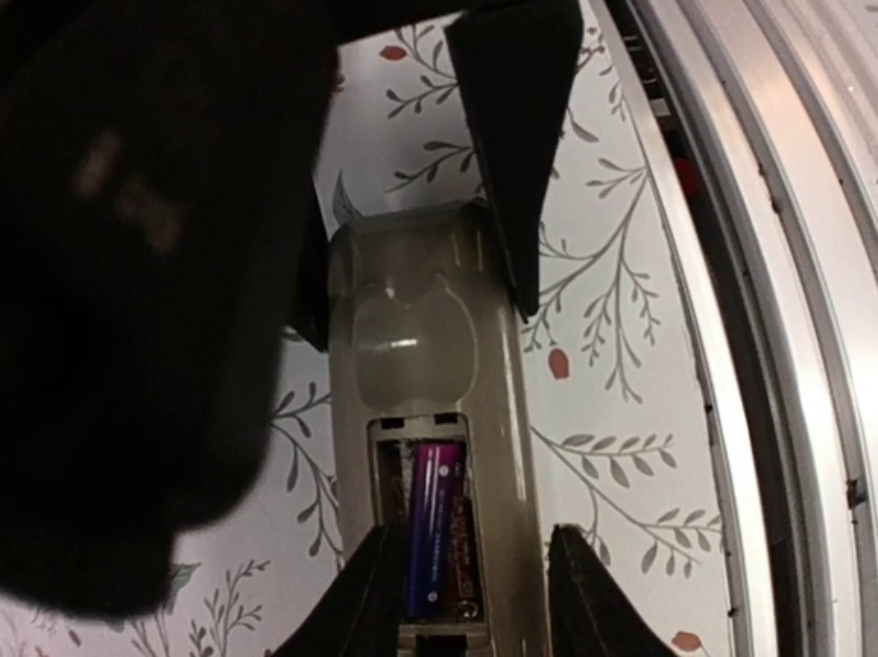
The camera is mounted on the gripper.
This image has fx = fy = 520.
How far does the arm still need to advance before the fingertips are even with the magenta-tipped battery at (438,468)? Tell me briefly.
Approximately 2.1 centimeters.
Shift needed to aim at the magenta-tipped battery, excluding any forward motion? Answer in a sentence.
Move the gripper 0.8 centimeters to the left and 0.2 centimeters up.
